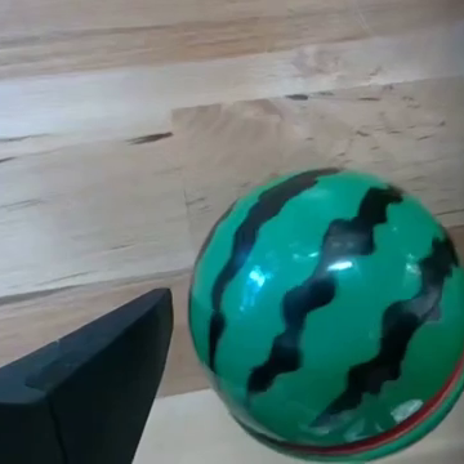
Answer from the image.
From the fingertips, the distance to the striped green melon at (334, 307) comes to 4.2 centimeters.
